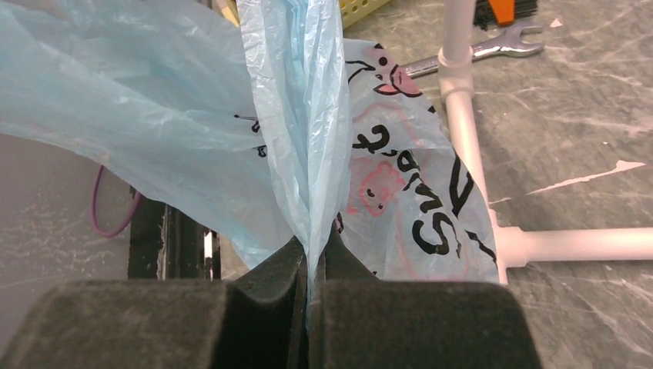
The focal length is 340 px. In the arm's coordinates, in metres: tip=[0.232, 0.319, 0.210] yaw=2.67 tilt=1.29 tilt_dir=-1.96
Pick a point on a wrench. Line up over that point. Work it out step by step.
Wrench: at (507, 45)
Where the gripper would land: (319, 224)
Error right in the picture ≈ 0.153 m
Error up in the picture ≈ 0.248 m
Picture right, in the arm's axes = (cos(yaw), sin(yaw)) = (cos(2.67), sin(2.67)) = (-0.891, 0.454)
Picture up, in the arm's axes = (-sin(yaw), cos(yaw)) = (-0.454, -0.891)
Move = error right × picture right + error up × picture up = 0.153 × (-0.891, 0.454) + 0.248 × (-0.454, -0.891) = (-0.249, -0.152) m
New position = tip + move = (0.232, 0.319) + (-0.249, -0.152) = (-0.017, 0.167) m
Distance to move = √((-0.249)² + (-0.152)²) = 0.292 m
Lined up to begin with (within 0.02 m)? 0.292 ≥ 0.02, so no
